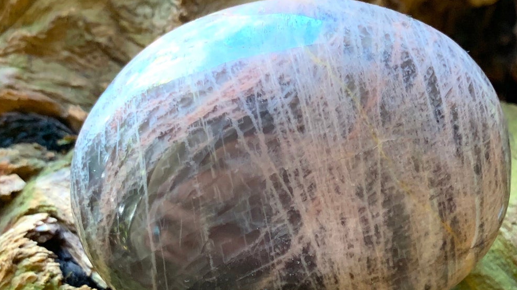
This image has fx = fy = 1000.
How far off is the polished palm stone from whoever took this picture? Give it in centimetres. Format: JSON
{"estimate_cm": 15.2}
